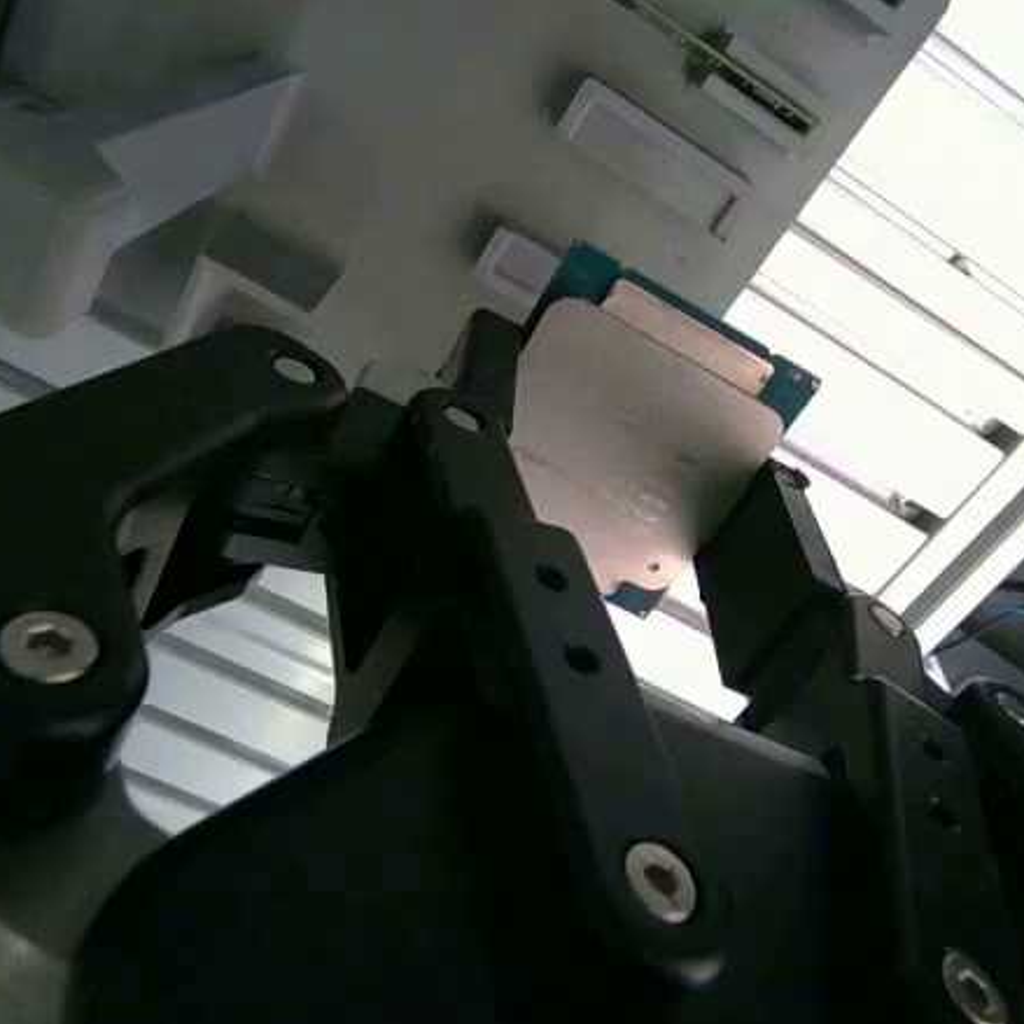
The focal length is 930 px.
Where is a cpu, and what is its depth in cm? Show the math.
Pixel: (654, 449)
Opposite edges: (519, 360), (734, 503)
Size in the image = √((734 - 519)² + (503 - 360)²) = 258 px
Physical size ≈ 4.1 cm
Distance from the camera = focal length · physical size / size in the image = 930 · 4.1 / 258 = 14.8 cm
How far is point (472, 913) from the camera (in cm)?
6.3
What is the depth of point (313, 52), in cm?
25.6
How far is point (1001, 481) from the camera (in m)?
0.325
